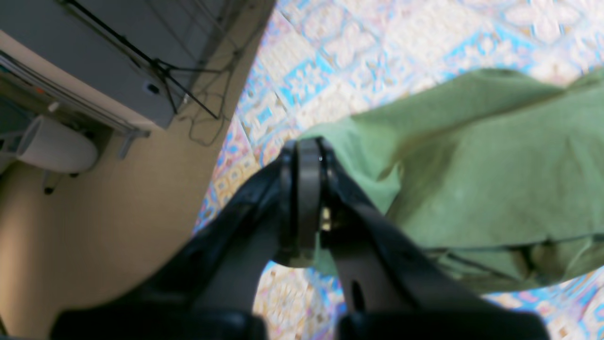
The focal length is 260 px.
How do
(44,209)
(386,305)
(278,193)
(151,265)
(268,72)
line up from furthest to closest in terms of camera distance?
(44,209) > (151,265) > (268,72) > (278,193) > (386,305)

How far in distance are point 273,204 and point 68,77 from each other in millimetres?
2440

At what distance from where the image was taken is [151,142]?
2322 millimetres

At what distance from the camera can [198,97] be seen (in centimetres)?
224.7

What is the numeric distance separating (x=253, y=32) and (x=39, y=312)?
299.3 cm

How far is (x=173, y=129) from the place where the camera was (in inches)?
88.00

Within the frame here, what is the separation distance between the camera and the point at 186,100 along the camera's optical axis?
2.32 m

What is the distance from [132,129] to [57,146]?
73.5 cm

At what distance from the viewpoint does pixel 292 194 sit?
9.3cm

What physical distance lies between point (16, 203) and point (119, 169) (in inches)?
91.45

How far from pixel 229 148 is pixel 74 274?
2.55 metres

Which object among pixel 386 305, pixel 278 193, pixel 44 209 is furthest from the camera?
pixel 44 209

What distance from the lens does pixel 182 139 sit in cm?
210.3

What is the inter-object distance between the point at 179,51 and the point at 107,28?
2.482 ft

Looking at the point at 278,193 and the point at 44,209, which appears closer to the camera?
the point at 278,193

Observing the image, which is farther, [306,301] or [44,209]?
[44,209]

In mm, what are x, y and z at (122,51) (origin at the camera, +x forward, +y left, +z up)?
(1932, 1399, 922)

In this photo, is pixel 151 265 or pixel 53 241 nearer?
pixel 151 265

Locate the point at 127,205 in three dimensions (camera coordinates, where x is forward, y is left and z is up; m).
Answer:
(2.098, 1.471, -0.274)

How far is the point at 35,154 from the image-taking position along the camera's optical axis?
7.552 feet

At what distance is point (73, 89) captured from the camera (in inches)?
74.42

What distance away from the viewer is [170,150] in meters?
2.13

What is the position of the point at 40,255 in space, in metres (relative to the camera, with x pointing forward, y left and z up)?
(2.475, 2.619, -0.816)
